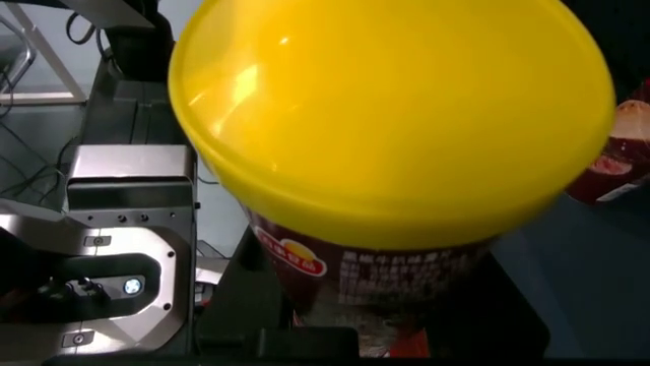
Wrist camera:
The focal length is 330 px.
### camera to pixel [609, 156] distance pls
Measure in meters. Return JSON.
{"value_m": 0.319}

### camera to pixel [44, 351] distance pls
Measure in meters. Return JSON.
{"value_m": 0.309}

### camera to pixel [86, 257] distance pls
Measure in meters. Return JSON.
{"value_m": 0.368}

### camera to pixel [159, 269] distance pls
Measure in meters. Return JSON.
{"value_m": 0.380}

